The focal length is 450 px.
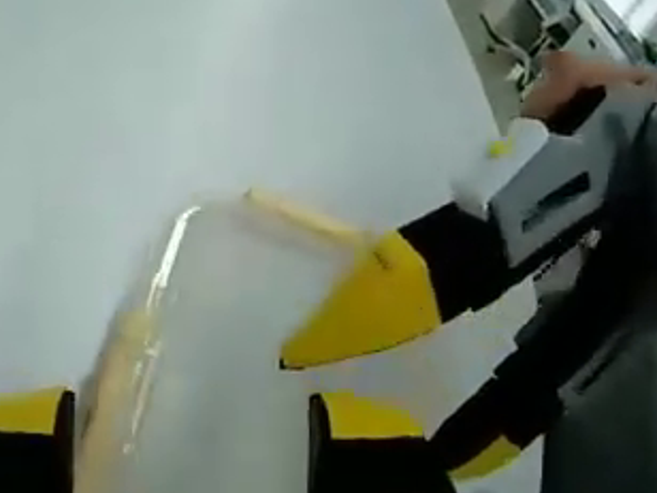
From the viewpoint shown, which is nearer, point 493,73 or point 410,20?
point 410,20

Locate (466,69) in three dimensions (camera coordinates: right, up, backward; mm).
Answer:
(184, 208, -519)

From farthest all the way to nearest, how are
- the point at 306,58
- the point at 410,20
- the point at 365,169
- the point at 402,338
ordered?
the point at 410,20
the point at 306,58
the point at 365,169
the point at 402,338

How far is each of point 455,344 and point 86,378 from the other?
0.22 metres

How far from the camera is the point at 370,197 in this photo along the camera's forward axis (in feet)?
1.01

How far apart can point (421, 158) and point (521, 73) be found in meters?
3.20

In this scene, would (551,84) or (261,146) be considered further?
(261,146)

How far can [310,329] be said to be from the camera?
12.0 cm

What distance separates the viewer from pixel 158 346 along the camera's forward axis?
0.620 ft

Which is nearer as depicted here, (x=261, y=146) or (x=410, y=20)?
(x=261, y=146)

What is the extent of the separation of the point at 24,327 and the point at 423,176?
29.5cm

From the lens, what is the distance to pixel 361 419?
9.9 centimetres

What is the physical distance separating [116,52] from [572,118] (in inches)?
10.35

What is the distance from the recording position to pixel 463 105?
0.46 meters

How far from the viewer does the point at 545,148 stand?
10.7 centimetres

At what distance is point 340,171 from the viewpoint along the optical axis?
30.2 centimetres

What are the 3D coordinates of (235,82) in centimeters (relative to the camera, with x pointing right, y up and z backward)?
(-6.1, 11.3, -29.1)

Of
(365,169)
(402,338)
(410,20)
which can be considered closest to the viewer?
(402,338)

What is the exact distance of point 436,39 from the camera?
515 millimetres

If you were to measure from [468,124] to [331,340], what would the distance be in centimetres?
38.2

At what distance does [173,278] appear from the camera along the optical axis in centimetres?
20.7

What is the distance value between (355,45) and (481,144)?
160 mm

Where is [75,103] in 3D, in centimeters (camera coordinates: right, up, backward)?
(-14.1, 8.0, -21.6)
